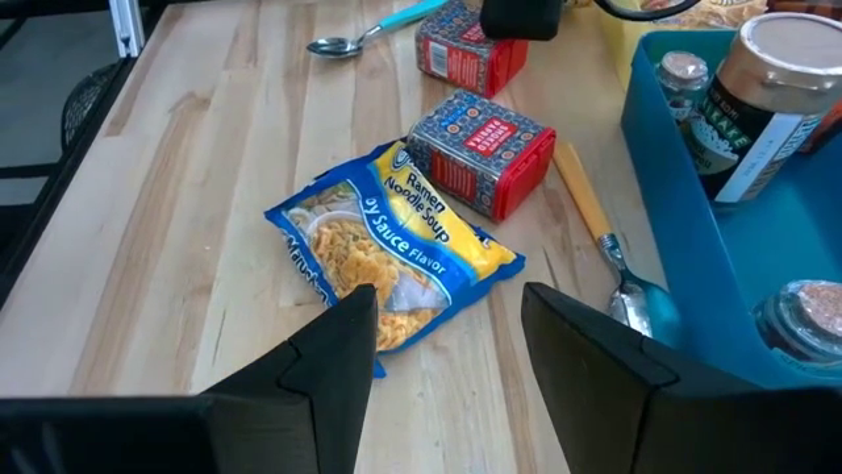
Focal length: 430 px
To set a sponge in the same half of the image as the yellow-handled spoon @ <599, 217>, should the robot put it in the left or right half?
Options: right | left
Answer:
right
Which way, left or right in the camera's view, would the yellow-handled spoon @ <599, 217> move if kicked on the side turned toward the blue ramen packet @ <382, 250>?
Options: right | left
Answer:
right
